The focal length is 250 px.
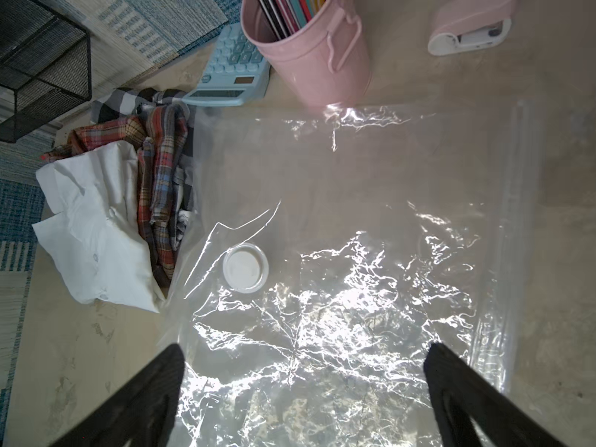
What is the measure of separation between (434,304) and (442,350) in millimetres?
155

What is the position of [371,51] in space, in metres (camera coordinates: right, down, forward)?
(0.086, -0.186, 0.287)

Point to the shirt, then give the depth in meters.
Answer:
(98, 239), 0.355 meters

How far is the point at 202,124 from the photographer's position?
1.292 feet

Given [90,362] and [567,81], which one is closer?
[567,81]

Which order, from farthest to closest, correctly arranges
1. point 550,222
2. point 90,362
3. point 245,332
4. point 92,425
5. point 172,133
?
point 90,362
point 172,133
point 245,332
point 550,222
point 92,425

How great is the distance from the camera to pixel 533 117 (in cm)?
20.8

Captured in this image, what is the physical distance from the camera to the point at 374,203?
0.854 ft

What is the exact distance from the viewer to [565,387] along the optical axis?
177mm

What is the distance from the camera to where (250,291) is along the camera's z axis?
0.294m

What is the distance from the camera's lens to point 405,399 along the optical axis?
0.222 meters

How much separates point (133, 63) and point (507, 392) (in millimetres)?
740

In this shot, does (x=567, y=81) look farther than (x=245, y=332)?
No

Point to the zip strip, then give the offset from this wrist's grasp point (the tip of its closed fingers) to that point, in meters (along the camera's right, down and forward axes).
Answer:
(508, 231), offset (0.174, -0.043, 0.109)

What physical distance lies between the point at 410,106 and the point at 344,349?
0.799 ft

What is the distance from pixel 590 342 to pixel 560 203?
96 millimetres

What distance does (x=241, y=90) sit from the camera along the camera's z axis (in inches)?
13.30

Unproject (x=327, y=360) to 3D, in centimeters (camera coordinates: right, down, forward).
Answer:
(3.1, 13.2, 26.0)

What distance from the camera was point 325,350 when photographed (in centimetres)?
26.2
